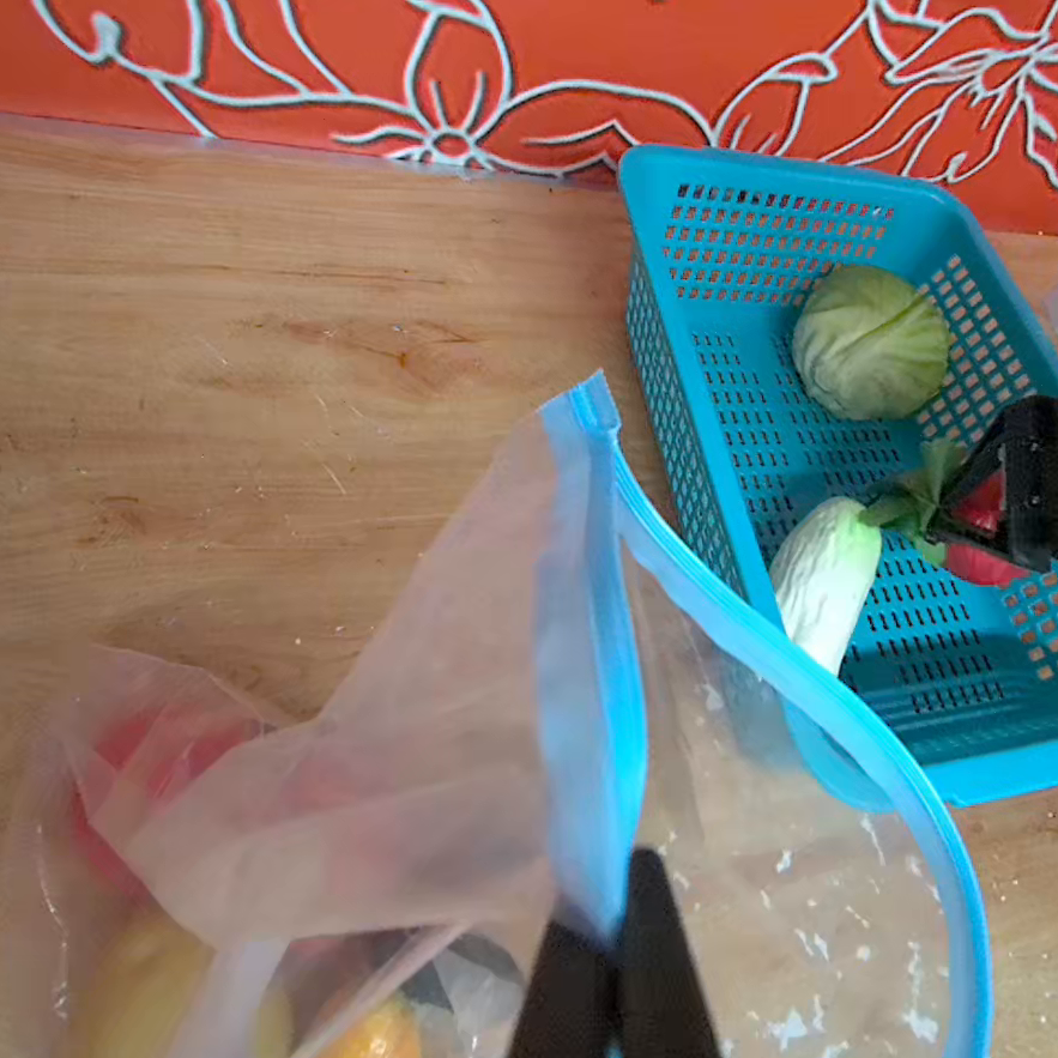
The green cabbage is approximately 9.8 centimeters in width.
